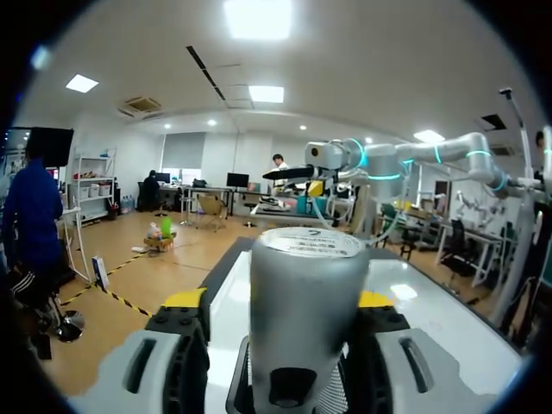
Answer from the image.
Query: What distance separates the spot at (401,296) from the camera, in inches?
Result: 13.4 inches
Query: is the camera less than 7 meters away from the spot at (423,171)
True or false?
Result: true
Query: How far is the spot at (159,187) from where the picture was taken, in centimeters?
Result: 428.3 centimeters
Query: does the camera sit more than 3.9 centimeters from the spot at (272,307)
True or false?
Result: true
